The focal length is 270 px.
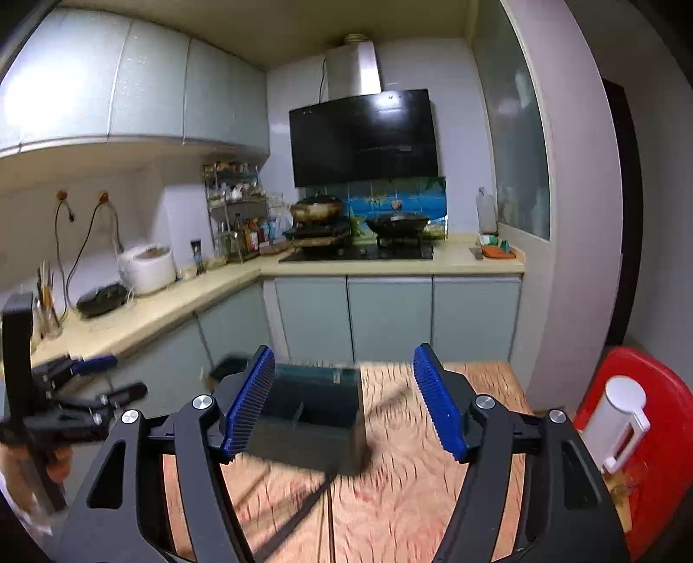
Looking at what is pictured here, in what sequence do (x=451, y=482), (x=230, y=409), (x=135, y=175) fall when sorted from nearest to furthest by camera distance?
(x=230, y=409) → (x=451, y=482) → (x=135, y=175)

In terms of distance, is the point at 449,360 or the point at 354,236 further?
the point at 354,236

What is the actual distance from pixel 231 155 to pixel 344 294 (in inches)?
42.89

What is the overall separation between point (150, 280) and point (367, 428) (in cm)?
106.8

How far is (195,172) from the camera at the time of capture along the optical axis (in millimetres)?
1228

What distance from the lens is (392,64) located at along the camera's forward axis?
1.199 meters

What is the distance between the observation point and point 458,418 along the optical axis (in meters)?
0.069

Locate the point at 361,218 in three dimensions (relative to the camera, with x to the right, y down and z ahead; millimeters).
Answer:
(102, -399, 1599)

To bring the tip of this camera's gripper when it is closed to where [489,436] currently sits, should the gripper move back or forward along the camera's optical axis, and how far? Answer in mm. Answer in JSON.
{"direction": "back", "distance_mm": 71}

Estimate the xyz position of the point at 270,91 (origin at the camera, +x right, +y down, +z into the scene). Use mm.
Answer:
(-516, -1356, 1464)

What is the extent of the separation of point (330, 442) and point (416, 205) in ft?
4.653

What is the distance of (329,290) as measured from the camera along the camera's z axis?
1180 mm

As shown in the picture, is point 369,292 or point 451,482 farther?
point 369,292

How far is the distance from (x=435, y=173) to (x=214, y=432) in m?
1.473

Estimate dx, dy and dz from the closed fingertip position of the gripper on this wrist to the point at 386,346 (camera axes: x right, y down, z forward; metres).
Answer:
(0.189, 0.245, 1.054)

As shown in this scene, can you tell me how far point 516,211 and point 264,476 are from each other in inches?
50.04

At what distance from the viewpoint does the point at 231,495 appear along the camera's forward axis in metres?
0.273

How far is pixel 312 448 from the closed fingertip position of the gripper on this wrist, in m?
0.248

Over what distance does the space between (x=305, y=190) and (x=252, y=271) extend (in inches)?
28.46

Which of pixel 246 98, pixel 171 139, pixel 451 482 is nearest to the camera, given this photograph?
pixel 451 482

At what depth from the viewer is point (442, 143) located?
1.304m

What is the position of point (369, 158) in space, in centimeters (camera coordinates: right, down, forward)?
(13.7, -69.1, 135.5)

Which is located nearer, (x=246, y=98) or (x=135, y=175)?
(x=135, y=175)

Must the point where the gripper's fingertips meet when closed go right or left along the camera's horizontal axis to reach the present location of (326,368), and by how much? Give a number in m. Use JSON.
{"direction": "left", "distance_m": 0.023}

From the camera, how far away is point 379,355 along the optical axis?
121.0cm

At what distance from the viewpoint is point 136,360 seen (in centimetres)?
60.9

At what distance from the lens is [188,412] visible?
6.7cm
